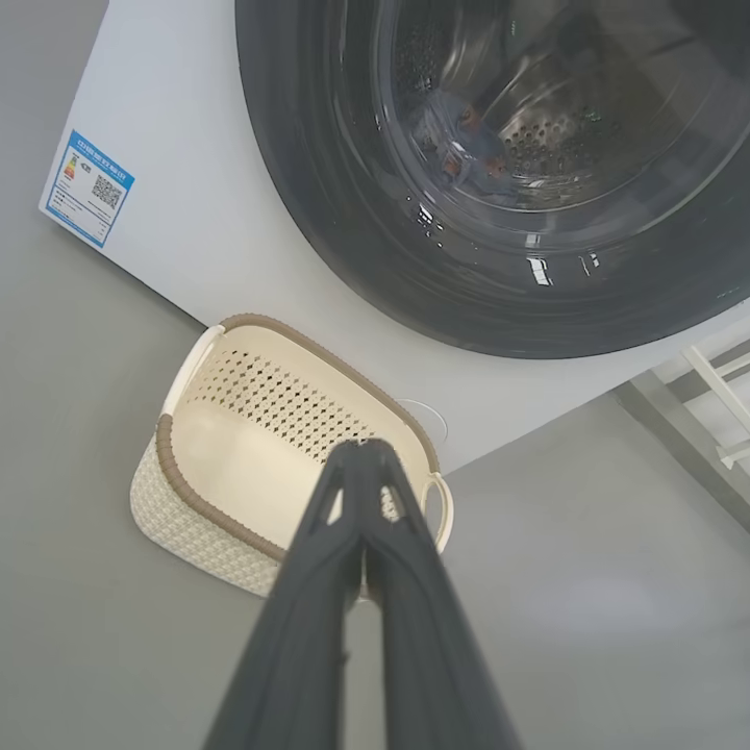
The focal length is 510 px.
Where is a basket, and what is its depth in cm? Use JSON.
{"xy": [268, 402], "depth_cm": 54.3}
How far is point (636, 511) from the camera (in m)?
1.10
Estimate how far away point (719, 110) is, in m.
0.35
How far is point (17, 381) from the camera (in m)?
0.42
